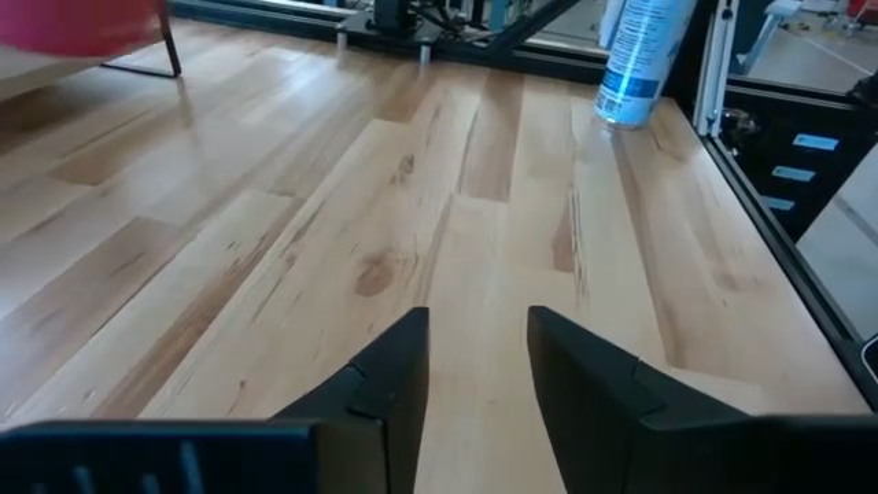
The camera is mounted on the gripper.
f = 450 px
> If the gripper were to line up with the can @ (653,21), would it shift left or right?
right
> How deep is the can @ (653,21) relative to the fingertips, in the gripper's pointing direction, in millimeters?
roughly 339 mm
